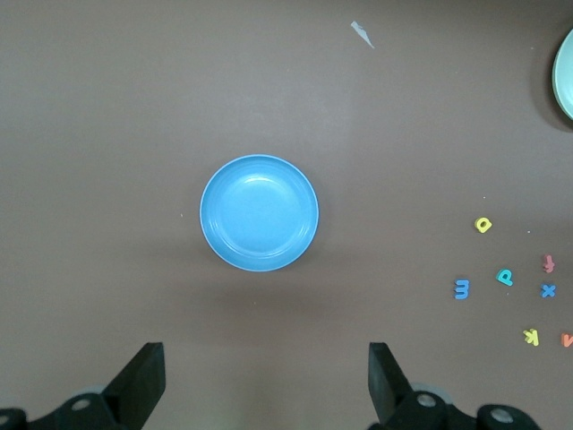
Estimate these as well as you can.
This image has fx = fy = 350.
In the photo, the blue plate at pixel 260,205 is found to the left of the gripper.
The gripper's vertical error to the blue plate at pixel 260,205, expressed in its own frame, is 47 millimetres up.
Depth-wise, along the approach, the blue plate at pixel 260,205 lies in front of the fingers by 437 millimetres.
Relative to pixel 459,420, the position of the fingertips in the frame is higher.
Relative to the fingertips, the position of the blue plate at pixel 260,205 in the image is higher.
